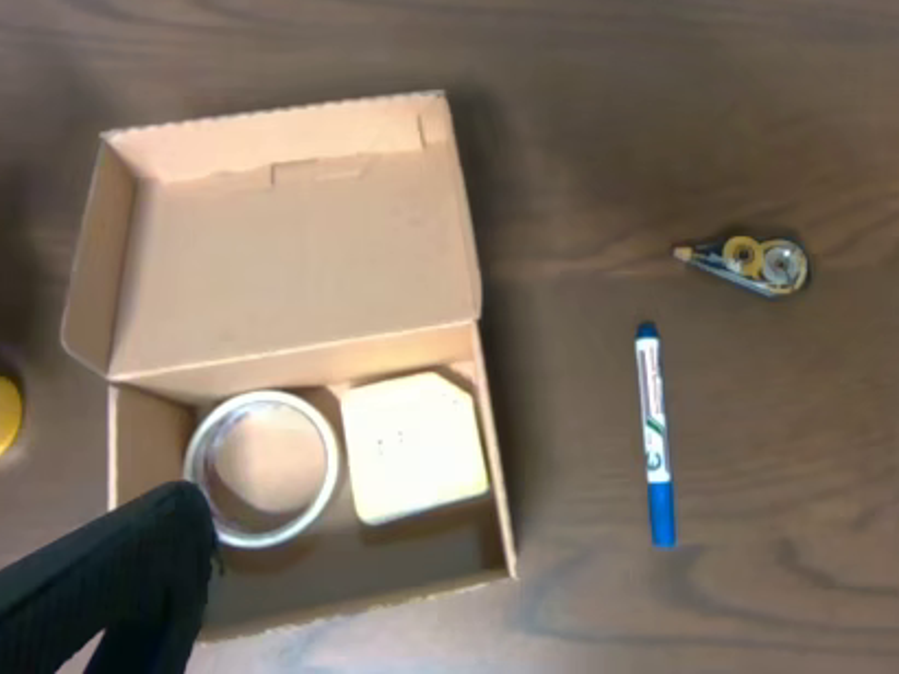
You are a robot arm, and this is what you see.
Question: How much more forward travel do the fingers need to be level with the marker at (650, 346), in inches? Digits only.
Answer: 13.3

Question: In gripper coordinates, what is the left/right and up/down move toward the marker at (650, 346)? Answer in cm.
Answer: right by 6.2; down by 16.7

